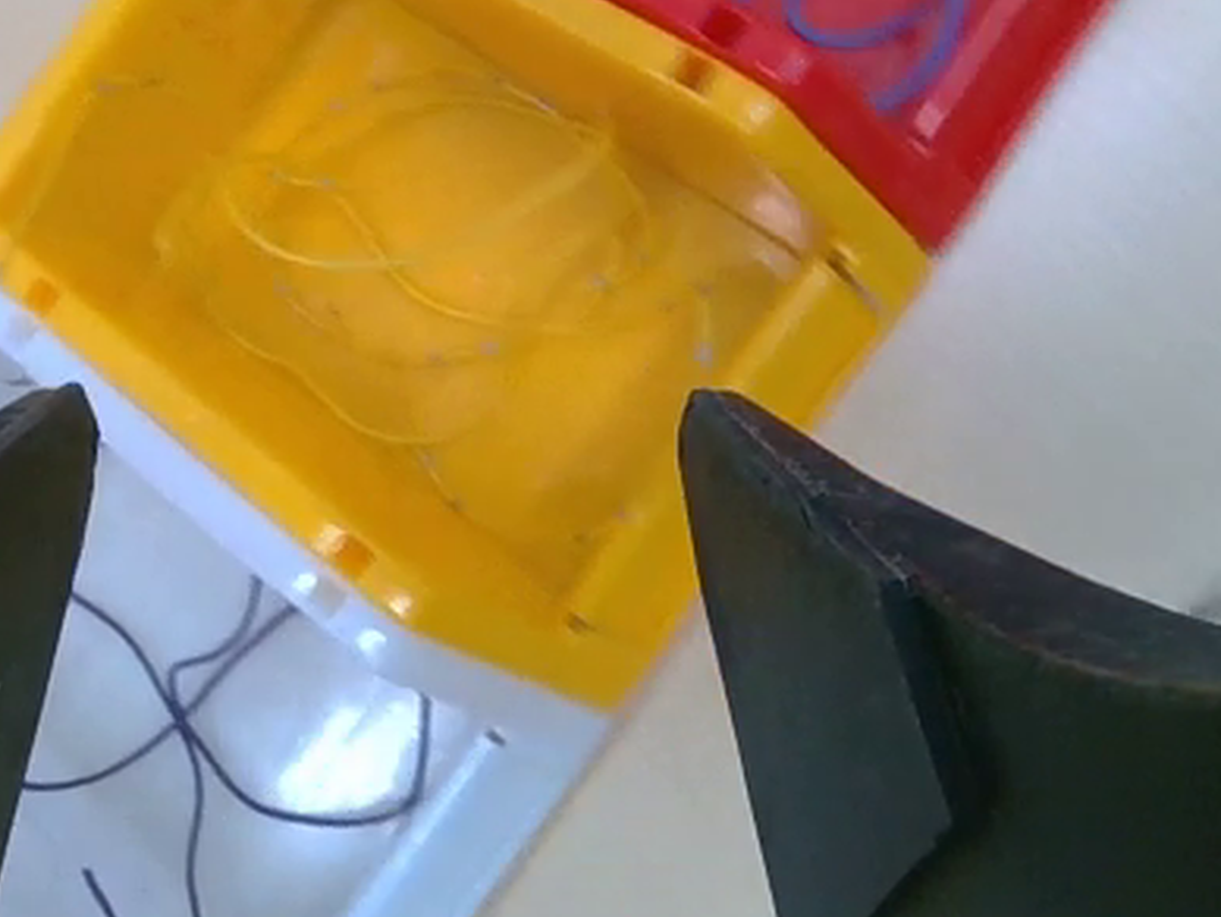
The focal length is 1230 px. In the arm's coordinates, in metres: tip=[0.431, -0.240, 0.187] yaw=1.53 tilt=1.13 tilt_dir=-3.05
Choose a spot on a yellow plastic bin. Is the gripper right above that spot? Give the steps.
Yellow plastic bin: pixel (378, 205)
Going straight down, the gripper lands at: (590, 482)
Gap right in the picture: about -0.053 m
Gap up in the picture: about 0.072 m
Picture right, in the arm's axes = (cos(yaw), sin(yaw)) = (cos(1.53), sin(1.53)) = (0.041, 0.999)
Picture up, in the arm's axes = (-sin(yaw), cos(yaw)) = (-0.999, 0.041)
Move = gap right * picture right + gap up * picture up = -0.053 * (0.041, 0.999) + 0.072 * (-0.999, 0.041) = (-0.074, -0.050) m
New position = tip + move = (0.431, -0.240) + (-0.074, -0.050) = (0.357, -0.290) m
Length of the move = sqrt((-0.074)^2 + (-0.050)^2) = 0.089 m
Lined up (within 0.02 m)? 0.089 >= 0.02, so no
